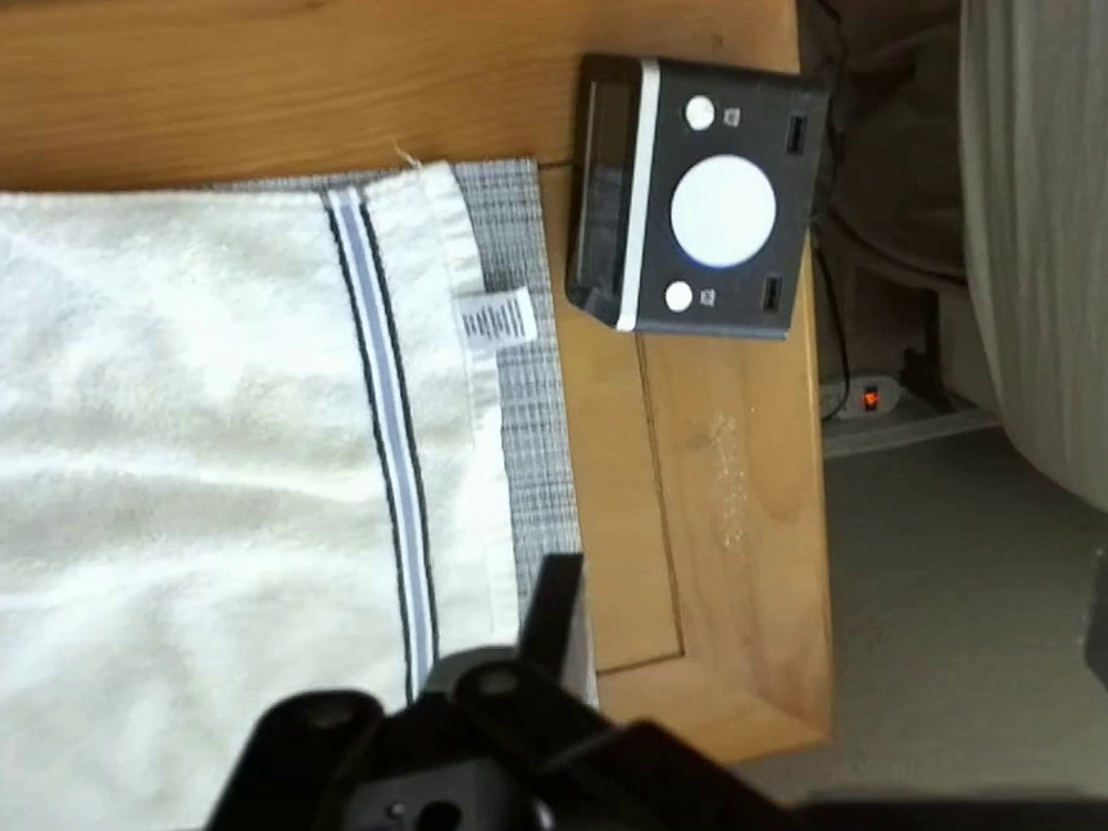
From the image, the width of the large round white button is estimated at 3.9 cm.
